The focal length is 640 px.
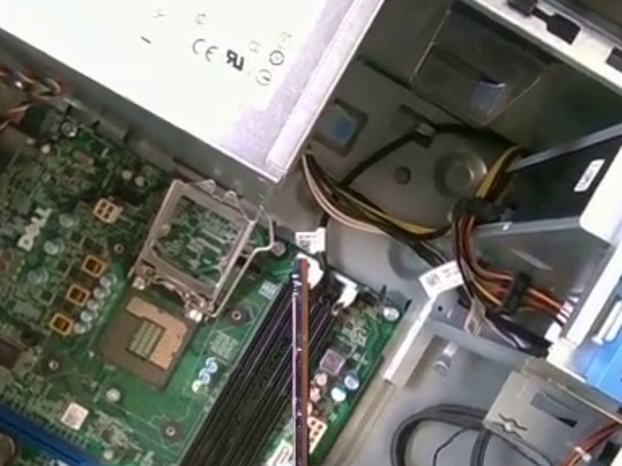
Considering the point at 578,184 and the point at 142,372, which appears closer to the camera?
the point at 578,184

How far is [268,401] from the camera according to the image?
0.34 meters

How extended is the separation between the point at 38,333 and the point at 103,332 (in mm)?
36

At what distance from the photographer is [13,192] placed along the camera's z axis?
34.2cm

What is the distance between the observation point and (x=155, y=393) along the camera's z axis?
0.34 meters

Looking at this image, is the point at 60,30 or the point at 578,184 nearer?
the point at 60,30

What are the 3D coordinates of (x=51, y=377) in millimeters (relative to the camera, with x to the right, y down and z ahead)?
(-144, 80, 339)

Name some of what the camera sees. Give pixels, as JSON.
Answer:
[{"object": "ram", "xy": [302, 366]}]

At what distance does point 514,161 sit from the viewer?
0.33m

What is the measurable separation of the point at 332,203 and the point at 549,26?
0.526ft

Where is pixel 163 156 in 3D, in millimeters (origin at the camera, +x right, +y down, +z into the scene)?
(-82, -42, 356)

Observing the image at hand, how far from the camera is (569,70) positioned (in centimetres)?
22.2

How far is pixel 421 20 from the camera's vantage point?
245mm

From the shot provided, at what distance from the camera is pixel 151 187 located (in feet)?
1.14

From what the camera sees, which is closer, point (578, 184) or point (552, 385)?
point (578, 184)

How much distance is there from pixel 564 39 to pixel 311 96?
0.08 meters

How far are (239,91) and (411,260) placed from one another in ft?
0.61

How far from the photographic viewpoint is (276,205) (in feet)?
1.19
